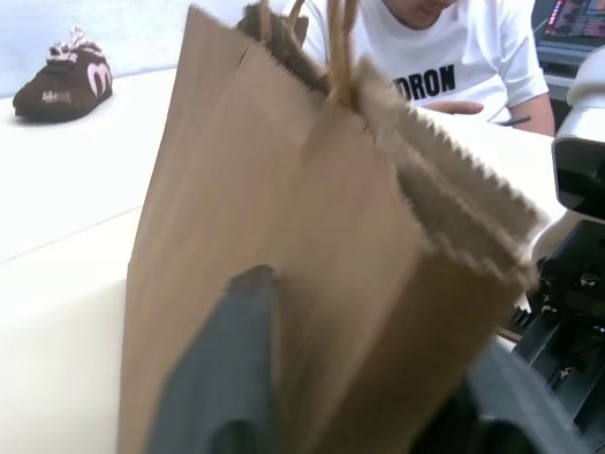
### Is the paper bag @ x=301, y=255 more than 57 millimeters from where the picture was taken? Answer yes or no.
Yes

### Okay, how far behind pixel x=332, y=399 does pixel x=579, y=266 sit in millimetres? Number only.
89

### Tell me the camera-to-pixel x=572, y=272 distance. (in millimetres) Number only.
155

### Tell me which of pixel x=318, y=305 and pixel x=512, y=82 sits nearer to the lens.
pixel x=318, y=305

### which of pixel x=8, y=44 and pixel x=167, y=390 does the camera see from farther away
pixel x=8, y=44

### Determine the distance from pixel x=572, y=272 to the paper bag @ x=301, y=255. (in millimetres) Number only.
114

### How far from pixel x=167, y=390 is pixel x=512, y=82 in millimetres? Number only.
983

